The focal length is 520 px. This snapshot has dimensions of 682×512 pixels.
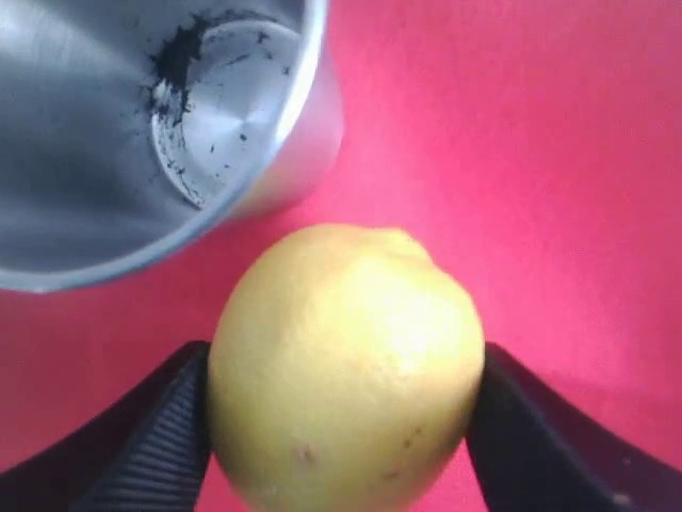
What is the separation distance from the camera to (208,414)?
0.11 metres

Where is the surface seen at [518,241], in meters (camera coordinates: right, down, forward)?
(0.045, 0.002, 0.132)

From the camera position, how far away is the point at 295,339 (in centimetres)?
9.0

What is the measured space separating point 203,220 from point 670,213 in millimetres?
113

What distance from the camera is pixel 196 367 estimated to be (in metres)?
0.10

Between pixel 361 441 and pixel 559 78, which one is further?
pixel 559 78

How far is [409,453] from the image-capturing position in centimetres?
9.2

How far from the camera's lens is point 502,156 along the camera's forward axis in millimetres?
133

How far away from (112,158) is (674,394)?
0.489ft

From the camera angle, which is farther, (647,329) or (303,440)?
(647,329)

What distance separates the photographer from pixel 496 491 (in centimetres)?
10.2

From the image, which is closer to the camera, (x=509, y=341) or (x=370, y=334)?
(x=370, y=334)

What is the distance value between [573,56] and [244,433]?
0.370 feet

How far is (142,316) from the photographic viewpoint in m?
0.15

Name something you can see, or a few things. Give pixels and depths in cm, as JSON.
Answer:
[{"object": "red cloth", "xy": [532, 160], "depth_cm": 13.1}, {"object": "yellow lemon", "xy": [347, 351], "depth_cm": 8.9}]

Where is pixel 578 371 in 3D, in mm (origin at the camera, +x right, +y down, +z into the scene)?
(59, 34, 130)

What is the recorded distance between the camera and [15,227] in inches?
3.40

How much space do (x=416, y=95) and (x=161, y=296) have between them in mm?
89
